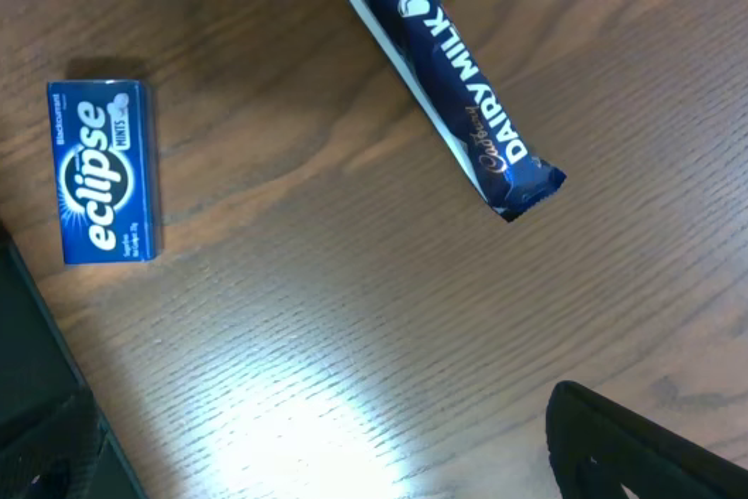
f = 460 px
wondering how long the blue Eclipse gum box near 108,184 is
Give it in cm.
7.5 centimeters.
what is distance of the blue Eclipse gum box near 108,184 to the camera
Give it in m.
0.195 meters.
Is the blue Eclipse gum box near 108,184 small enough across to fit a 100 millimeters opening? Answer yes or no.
Yes.
